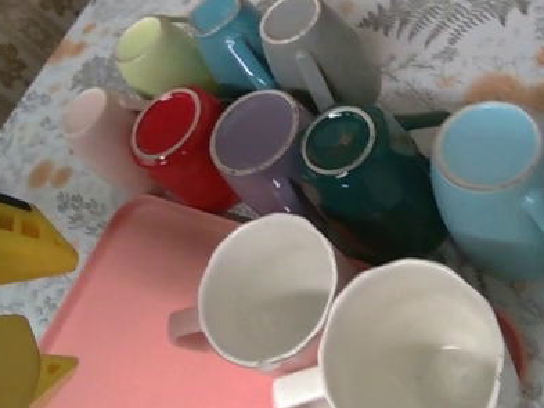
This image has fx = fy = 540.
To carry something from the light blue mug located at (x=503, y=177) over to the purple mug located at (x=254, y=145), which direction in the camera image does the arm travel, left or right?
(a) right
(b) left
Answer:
b
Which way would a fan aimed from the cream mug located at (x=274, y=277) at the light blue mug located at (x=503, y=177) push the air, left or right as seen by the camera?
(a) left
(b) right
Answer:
b
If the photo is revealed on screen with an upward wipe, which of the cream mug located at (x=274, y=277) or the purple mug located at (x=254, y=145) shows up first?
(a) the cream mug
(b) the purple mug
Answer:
a
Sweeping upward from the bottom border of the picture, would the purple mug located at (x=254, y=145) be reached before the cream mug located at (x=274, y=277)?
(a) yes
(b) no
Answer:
b
